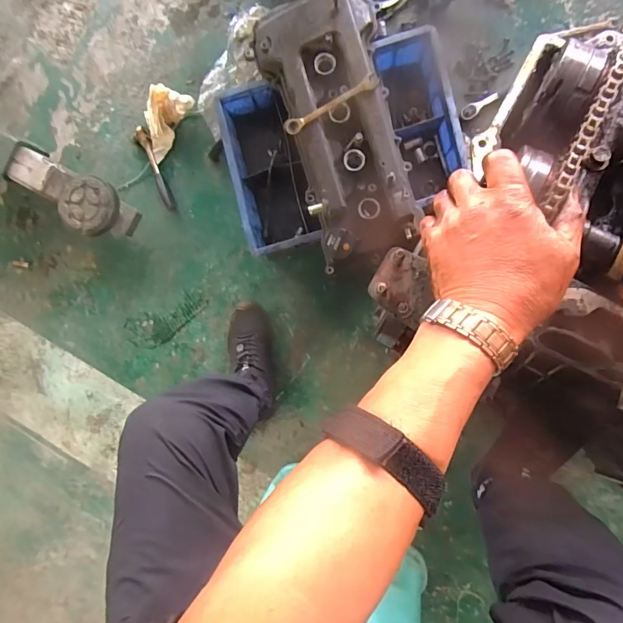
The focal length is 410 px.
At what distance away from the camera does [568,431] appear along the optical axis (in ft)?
1.770

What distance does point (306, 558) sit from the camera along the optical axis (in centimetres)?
17.7

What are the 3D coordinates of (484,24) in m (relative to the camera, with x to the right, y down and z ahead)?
(0.340, -0.561, 0.799)

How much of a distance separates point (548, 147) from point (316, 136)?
0.469 metres

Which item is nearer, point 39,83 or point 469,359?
point 469,359

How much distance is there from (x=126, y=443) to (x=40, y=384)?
702mm

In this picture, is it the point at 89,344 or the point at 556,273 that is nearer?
the point at 556,273

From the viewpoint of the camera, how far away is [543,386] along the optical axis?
0.552 m

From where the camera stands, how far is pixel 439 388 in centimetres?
23.0

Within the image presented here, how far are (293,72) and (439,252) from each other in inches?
22.41

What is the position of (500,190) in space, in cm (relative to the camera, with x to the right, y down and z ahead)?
(12.3, -7.8, 26.5)

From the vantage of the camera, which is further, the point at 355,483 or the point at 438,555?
the point at 438,555

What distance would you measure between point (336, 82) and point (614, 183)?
529 millimetres

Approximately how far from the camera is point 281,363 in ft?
2.981

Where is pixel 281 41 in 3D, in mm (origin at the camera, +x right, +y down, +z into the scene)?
(-51, -460, 704)

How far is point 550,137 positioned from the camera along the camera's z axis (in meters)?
0.305

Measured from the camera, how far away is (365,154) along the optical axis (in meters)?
0.706

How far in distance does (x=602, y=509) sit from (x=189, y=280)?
96.0cm

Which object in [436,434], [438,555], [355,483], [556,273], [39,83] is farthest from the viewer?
[39,83]

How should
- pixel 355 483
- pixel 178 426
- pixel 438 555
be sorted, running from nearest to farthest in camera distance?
pixel 355 483
pixel 178 426
pixel 438 555

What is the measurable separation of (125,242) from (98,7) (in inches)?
20.76

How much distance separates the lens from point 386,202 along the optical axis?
0.702 m

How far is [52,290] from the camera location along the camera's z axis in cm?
98.0
